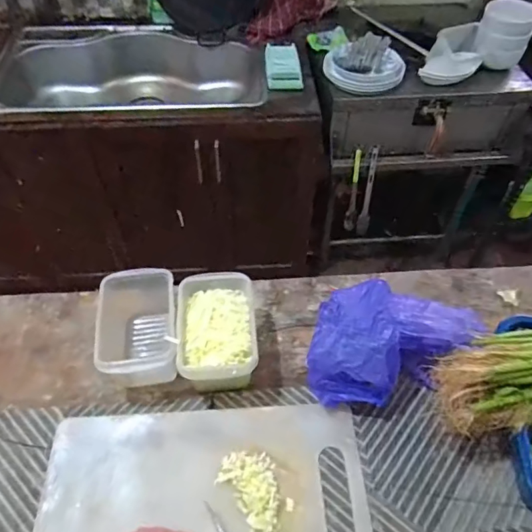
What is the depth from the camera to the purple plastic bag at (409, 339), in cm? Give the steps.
Opposite edges: (314, 330), (486, 330)
Real span across the view ≈ 23.1 cm
Span in pixels = 486 - 314 = 172 px
Focal length ≈ 450 px
Depth = focal length · real span / span in pixels = 450 · 23.1 / 172 = 60.4 cm
